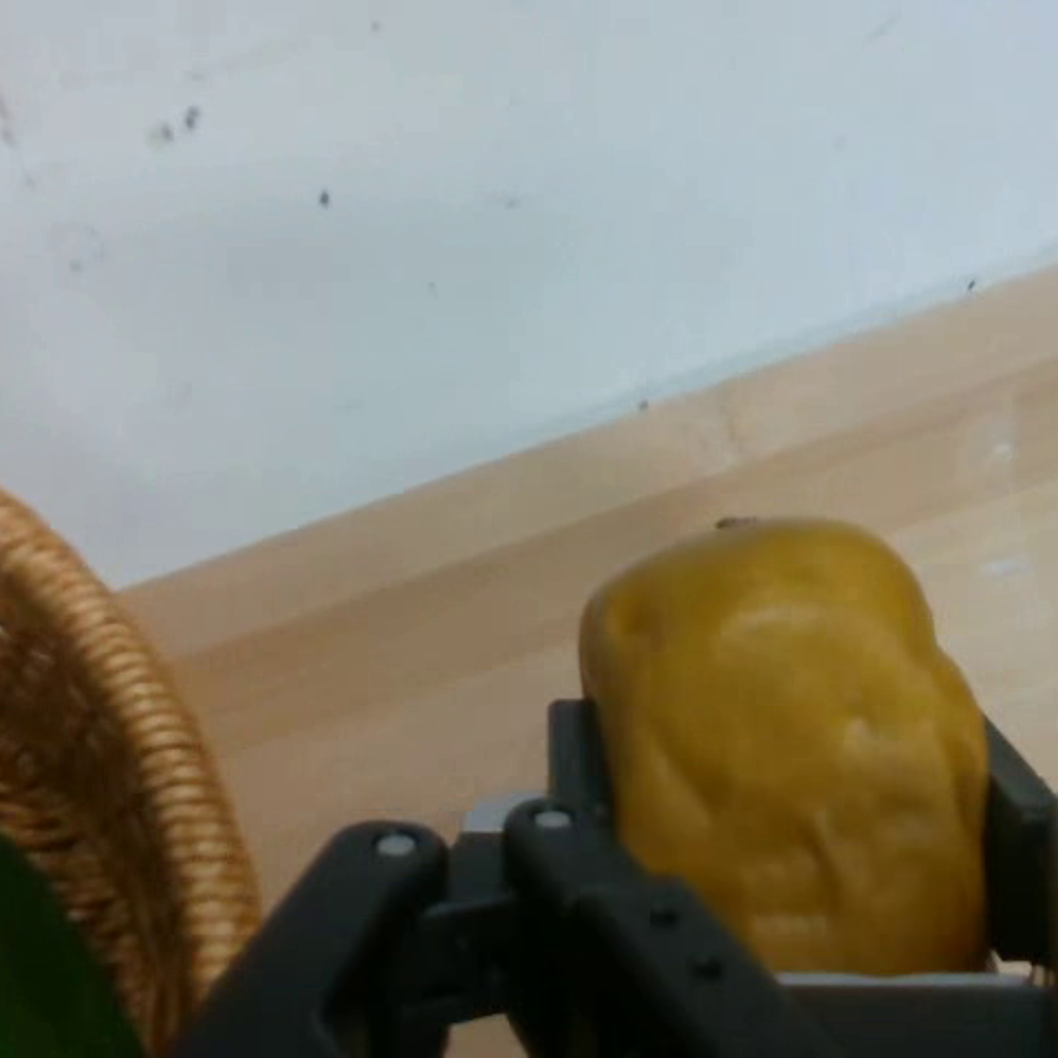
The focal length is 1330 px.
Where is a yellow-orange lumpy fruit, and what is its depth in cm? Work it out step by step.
Position in the image: (787, 737)
Edges: (605, 746), (986, 746)
Size in pixels = 986 - 605 = 381 px
Actual size: about 4.3 cm
Depth = focal length * actual size / size in pixels = 1330 * 4.3 / 381 = 15.0 cm
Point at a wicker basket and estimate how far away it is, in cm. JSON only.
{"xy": [14, 728], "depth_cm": 26.5}
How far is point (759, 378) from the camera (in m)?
0.292
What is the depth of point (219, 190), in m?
0.330
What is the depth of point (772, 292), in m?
0.302
